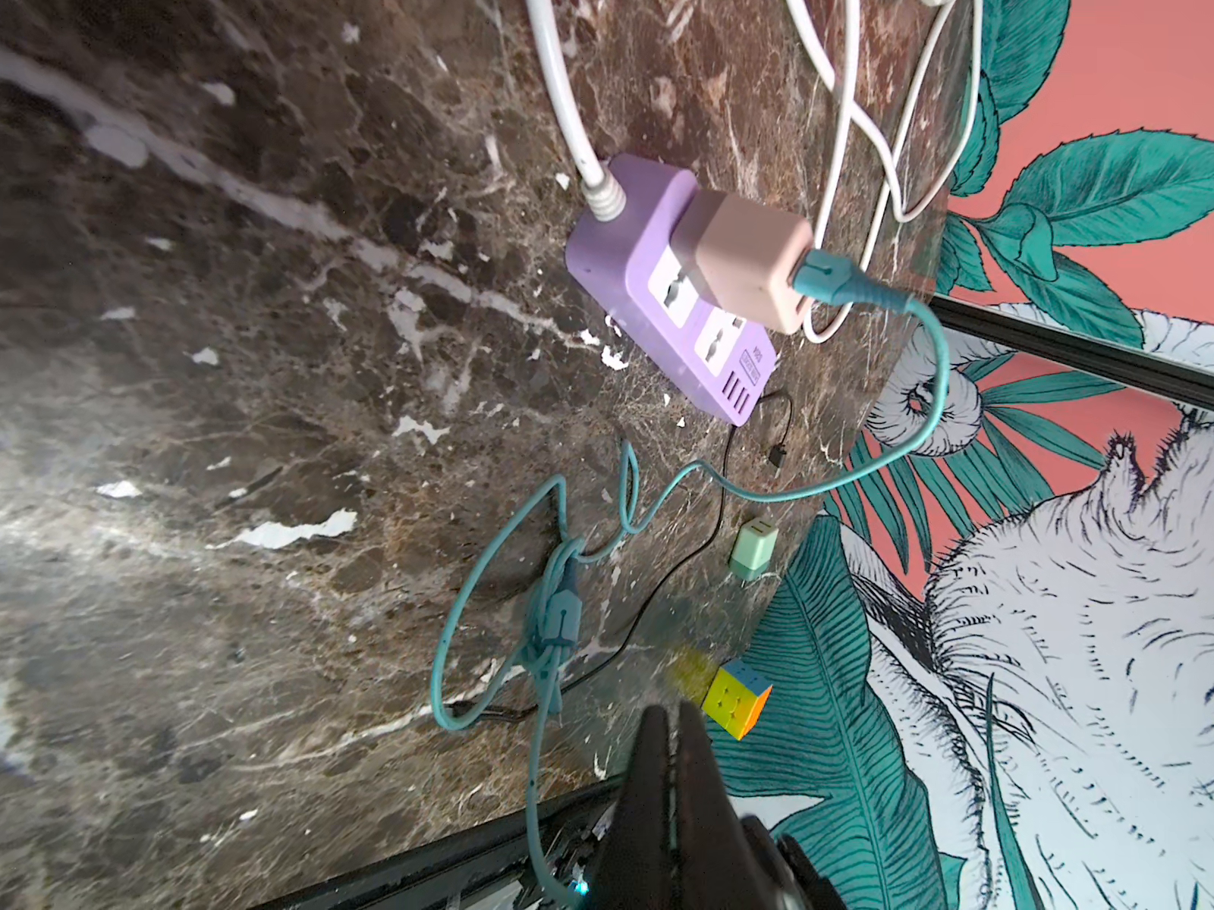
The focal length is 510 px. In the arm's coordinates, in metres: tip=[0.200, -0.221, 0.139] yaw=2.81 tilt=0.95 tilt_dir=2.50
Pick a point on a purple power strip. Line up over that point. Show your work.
Purple power strip: at (710, 349)
Spot straight below the gripper: (335, 446)
Error right in the image ≈ 0.150 m
Error up in the image ≈ -0.030 m, ignoring height (the point only appears above the landing spot because of the viewpoint)
Image right, in the arm's axes = (cos(yaw), sin(yaw)) = (cos(2.81), sin(2.81)) = (-0.946, 0.326)
Image up, in the arm's axes = (-sin(yaw), cos(yaw)) = (-0.326, -0.946)
Move = error right * image right + error up * image up = 0.150 * (-0.946, 0.326) + (-0.030) * (-0.326, -0.946) = (-0.132, 0.077) m
New position = tip + move = (0.200, -0.221) + (-0.132, 0.077) = (0.068, -0.144) m
Length of the move = sqrt((-0.132)^2 + 0.077^2) = 0.153 m
Already lined up (within 0.02 m)? 0.153 >= 0.02, so no
